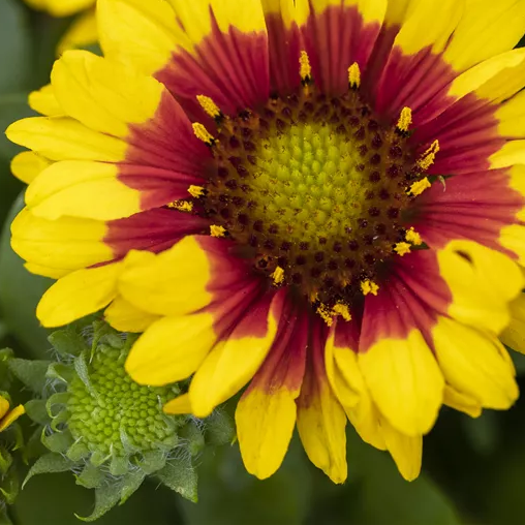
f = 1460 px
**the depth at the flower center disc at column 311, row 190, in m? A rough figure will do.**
0.17 metres

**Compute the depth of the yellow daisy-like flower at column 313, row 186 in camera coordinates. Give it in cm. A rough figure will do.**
17 centimetres

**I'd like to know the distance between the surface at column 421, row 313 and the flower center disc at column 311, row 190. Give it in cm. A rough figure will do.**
2 centimetres

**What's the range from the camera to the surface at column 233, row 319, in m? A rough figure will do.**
0.16 metres

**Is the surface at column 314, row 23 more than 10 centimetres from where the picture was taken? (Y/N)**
Y

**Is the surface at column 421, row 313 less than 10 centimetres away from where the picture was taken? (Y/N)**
N

